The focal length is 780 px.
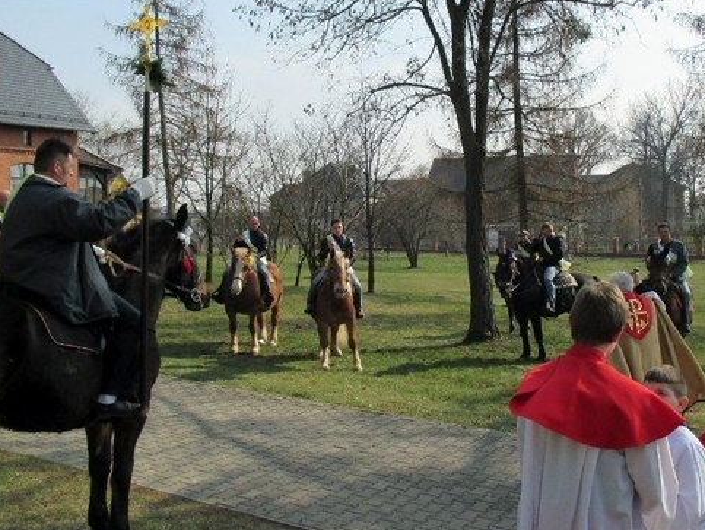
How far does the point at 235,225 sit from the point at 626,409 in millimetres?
29850

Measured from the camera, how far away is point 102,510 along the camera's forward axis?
20.6ft

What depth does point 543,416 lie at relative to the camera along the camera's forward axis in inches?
128

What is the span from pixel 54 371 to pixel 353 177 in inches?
1026

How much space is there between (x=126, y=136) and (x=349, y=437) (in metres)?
20.6

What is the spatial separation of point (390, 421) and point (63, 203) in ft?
19.5

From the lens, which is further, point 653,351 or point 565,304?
point 565,304

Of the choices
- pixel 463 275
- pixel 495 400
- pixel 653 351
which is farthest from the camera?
pixel 463 275

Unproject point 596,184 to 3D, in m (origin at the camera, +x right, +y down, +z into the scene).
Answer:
(8.05, -2.65, 25.26)

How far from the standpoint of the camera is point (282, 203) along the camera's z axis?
30529mm

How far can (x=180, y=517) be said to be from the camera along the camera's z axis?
6589mm

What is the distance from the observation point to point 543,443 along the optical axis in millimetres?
3421

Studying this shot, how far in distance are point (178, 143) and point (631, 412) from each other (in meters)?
24.8

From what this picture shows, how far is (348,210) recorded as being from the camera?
106ft

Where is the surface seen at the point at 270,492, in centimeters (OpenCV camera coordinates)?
(-73, 205, 724)

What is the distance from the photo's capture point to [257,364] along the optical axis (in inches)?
571

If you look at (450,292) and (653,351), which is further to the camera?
(450,292)

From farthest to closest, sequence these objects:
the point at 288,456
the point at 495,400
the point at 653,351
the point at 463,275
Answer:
1. the point at 463,275
2. the point at 495,400
3. the point at 288,456
4. the point at 653,351

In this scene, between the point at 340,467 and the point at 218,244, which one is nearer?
the point at 340,467

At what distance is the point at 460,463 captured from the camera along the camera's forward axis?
8163 mm

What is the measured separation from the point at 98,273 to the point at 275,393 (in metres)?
6.44

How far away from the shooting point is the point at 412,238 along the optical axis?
52077 mm

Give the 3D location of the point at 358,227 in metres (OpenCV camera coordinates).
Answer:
(0.30, -1.90, 39.03)
